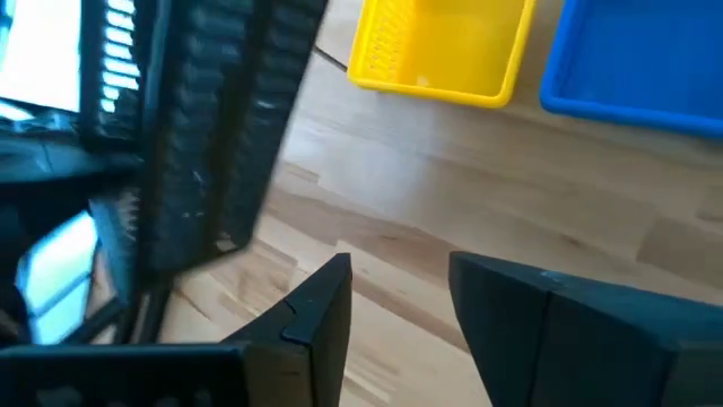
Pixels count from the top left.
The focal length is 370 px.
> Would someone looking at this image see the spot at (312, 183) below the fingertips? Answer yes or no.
no
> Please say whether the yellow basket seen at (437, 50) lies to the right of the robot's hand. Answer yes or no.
yes
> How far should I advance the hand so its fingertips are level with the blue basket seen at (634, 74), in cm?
19.1 centimetres
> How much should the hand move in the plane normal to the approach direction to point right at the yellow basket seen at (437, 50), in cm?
5.4 centimetres right and 7.1 centimetres up
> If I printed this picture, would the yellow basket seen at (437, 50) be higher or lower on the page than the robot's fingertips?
higher
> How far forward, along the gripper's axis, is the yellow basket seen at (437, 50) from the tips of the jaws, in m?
0.280 metres
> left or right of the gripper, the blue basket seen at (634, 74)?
right
